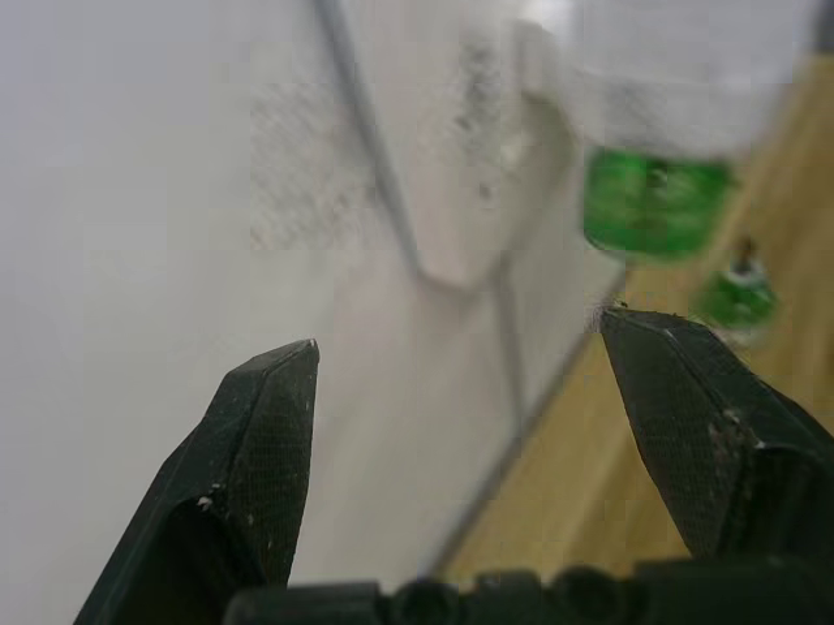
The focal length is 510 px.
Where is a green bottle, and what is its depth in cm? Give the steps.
Location: (736, 302)
Endpoints: (716, 273), (770, 319)
Span in pixels = √((770 − 716)² + (319 − 273)²) = 71 px
Physical span ≈ 4.3 cm
Depth = focal length × physical span ÷ span in pixels = 510 × 4.3 ÷ 71 = 30.9 cm
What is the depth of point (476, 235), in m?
0.17
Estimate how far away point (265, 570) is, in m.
0.07
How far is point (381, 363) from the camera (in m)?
0.20
